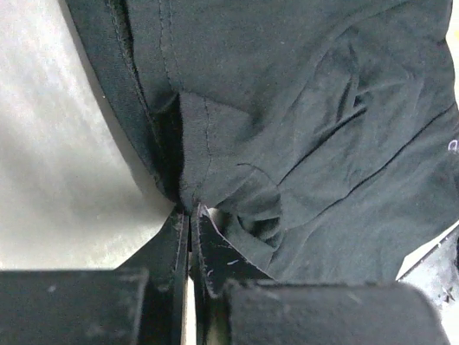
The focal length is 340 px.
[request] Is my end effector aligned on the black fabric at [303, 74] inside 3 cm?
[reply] no
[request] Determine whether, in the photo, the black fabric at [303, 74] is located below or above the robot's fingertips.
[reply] above
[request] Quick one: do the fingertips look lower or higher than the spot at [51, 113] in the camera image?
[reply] lower
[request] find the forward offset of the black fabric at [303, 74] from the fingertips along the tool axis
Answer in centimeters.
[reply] 5.1
